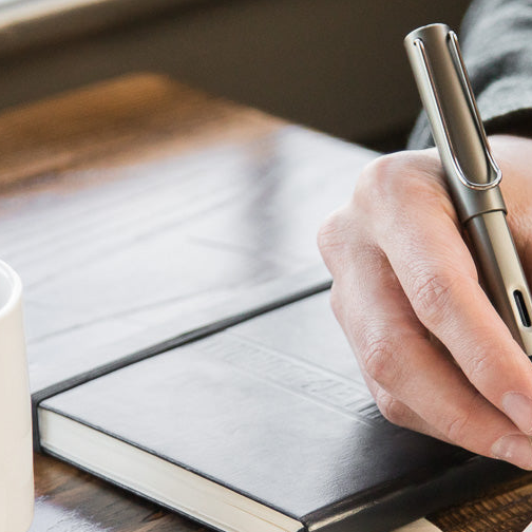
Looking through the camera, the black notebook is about 25.9 inches away.
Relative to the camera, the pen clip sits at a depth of 26.1 inches.
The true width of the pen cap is 0.6 inches.
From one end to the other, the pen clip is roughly 2.1 inches.
